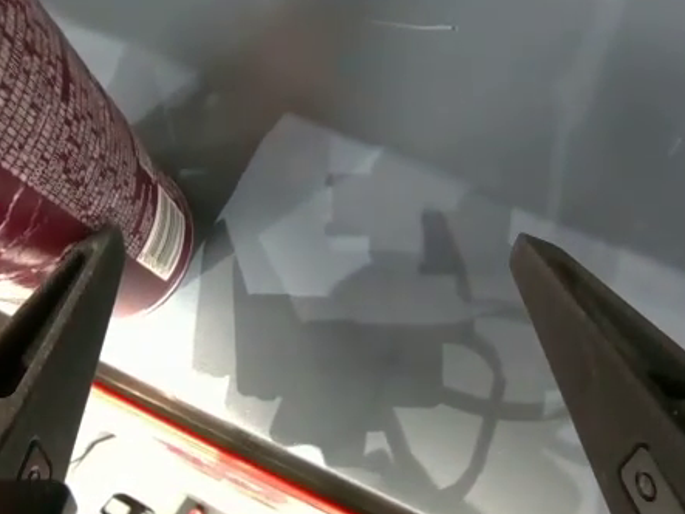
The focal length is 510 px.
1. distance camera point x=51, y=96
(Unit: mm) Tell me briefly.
Point x=51, y=96 sits 94 mm from the camera.
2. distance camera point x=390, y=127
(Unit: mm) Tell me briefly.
Point x=390, y=127 sits 213 mm from the camera.
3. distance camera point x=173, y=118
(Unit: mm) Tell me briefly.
Point x=173, y=118 sits 209 mm from the camera.
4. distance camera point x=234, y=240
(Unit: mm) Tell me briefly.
Point x=234, y=240 sits 199 mm from the camera.
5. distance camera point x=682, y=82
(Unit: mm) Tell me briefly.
Point x=682, y=82 sits 225 mm from the camera.
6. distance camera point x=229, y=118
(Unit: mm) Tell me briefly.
Point x=229, y=118 sits 211 mm from the camera.
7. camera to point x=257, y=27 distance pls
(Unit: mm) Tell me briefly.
Point x=257, y=27 is at a depth of 221 mm.
